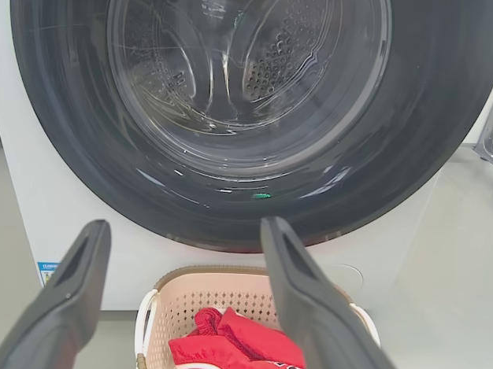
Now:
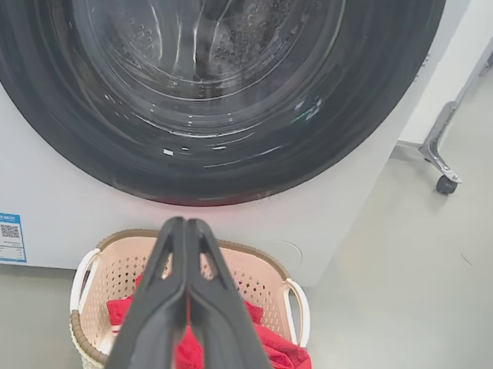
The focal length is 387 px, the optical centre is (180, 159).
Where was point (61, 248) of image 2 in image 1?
[122, 293]
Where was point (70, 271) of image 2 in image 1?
[128, 313]
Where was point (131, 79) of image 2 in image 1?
[170, 122]
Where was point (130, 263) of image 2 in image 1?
[187, 300]
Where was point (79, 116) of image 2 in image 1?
[126, 164]
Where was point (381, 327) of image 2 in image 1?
[460, 345]
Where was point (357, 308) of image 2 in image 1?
[431, 327]
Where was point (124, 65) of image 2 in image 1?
[162, 111]
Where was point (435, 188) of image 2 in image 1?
out of view
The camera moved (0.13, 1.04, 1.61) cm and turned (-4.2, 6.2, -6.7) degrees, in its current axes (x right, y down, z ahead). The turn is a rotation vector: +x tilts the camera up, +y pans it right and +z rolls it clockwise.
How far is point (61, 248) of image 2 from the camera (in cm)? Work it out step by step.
In image 1: (122, 293)
Lens distortion: small
With the camera's turn undone = (122, 293) rotated by (4.2, -6.2, 6.7) degrees = (66, 255)
Parallax in y = 255 - 248 = 7 px, too small to triangulate
Estimated depth ≈ 58.2 cm
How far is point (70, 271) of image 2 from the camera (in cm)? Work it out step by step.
In image 1: (128, 313)
Lens distortion: small
With the camera's turn undone = (128, 313) rotated by (4.2, -6.2, 6.7) degrees = (70, 275)
Parallax in y = 275 - 271 = 4 px, too small to triangulate
Estimated depth ≈ 63.5 cm
